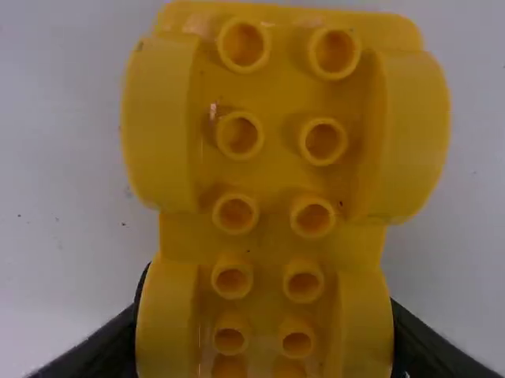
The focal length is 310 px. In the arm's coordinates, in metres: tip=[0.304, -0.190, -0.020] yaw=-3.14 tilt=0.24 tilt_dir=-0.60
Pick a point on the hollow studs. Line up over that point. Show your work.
Hollow studs: pixel (241, 135)
Where the gripper would land: (260, 303)
Gap right in the picture ≈ -0.001 m
Gap up in the picture ≈ 0.054 m
Picture right, in the arm's axes = (cos(yaw), sin(yaw)) = (cos(-3.14), sin(-3.14)) = (-1.000, -0.002)
Picture up, in the arm's axes = (-sin(yaw), cos(yaw)) = (0.002, -1.000)
Move = gap right · picture right + gap up · picture up = -0.001 · (-1.000, -0.002) + 0.054 · (0.002, -1.000) = (0.001, -0.054) m
Goal = tip + move = (0.304, -0.190) + (0.001, -0.054) = (0.305, -0.244) m
Length of the move = √(0.001² + (-0.054)²) = 0.054 m
Lined up already (within 0.02 m)? 0.054 ≥ 0.02, so no
